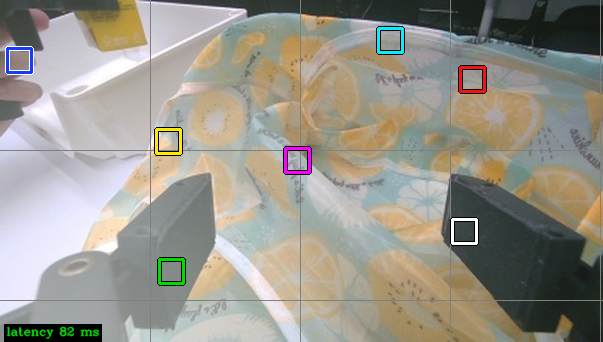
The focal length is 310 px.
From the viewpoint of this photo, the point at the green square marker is 7 cm away.
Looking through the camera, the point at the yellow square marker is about 23 cm away.
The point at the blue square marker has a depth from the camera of 26 cm.
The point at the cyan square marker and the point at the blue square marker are 30 cm apart.
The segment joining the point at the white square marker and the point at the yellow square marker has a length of 21 cm.
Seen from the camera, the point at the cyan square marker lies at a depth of 16 cm.
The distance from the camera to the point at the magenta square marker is 16 cm.
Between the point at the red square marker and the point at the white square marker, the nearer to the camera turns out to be the point at the white square marker.
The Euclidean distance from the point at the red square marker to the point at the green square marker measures 16 cm.
